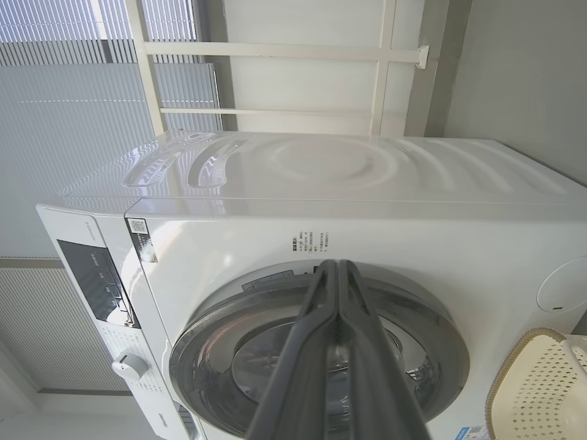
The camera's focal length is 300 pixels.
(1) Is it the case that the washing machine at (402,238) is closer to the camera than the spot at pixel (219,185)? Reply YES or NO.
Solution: YES
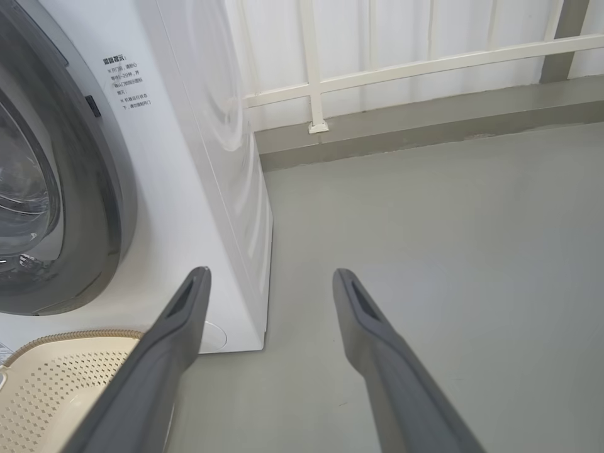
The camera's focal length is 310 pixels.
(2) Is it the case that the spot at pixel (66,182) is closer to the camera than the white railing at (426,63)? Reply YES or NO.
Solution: YES
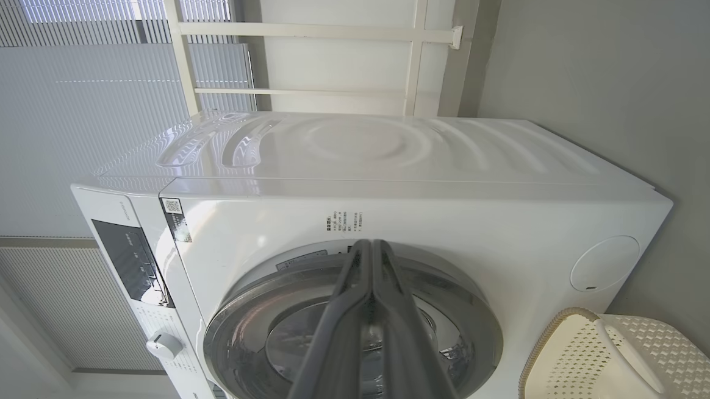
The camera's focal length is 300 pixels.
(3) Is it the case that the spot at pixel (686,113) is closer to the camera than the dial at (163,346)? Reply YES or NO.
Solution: YES
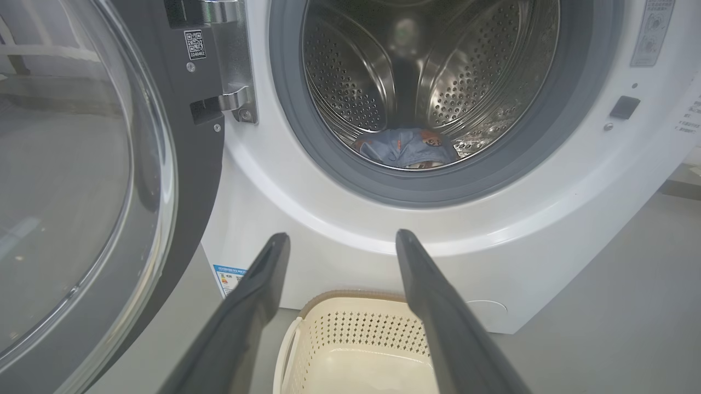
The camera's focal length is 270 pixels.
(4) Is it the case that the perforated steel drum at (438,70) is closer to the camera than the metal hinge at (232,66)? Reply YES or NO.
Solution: NO
